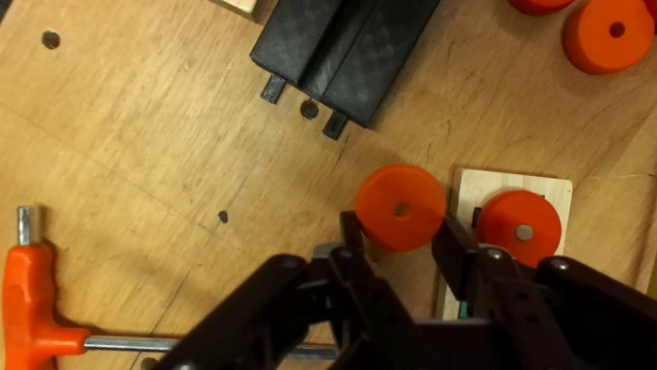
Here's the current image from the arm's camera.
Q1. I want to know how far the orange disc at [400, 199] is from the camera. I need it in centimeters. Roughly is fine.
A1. It's roughly 16 cm from the lens.

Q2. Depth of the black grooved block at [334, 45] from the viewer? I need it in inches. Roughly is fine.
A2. Looks like 7 in.

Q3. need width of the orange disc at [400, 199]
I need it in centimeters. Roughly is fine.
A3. Looks like 4 cm.

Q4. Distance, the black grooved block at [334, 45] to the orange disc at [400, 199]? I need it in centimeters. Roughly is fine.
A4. They're about 8 cm apart.

